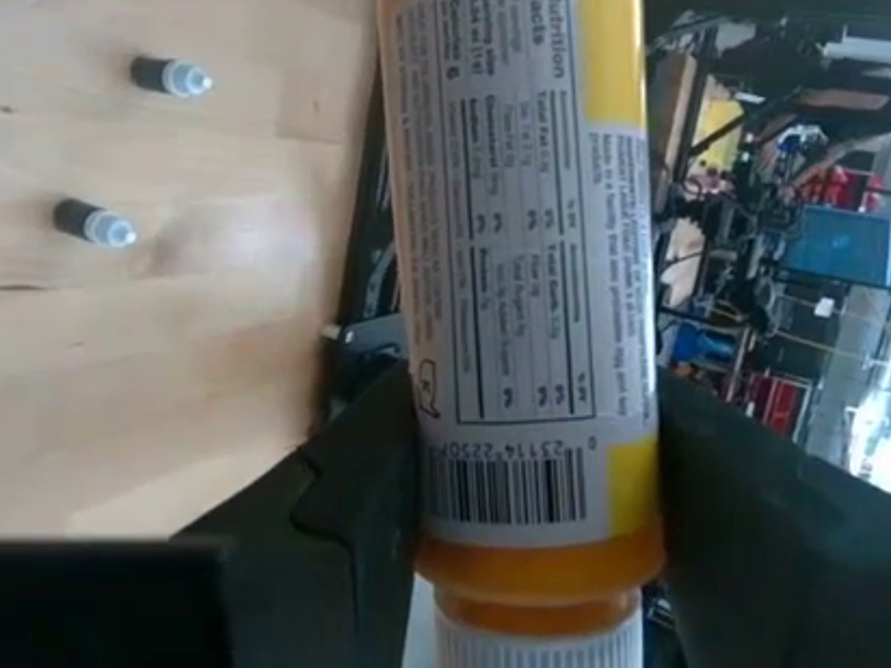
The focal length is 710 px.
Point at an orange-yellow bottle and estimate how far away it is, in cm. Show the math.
Pixel: (511, 5)
Edges: (403, 305), (651, 294)
Size in pixels = sqrt((651 - 403)^2 + (305 - 294)^2) = 248 px
Physical size ≈ 3.1 cm
Distance from the camera = focal length * physical size / size in pixels = 710 * 3.1 / 248 = 8.9 cm
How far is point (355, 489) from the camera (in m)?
0.067
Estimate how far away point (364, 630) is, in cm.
7.1
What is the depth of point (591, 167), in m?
0.082
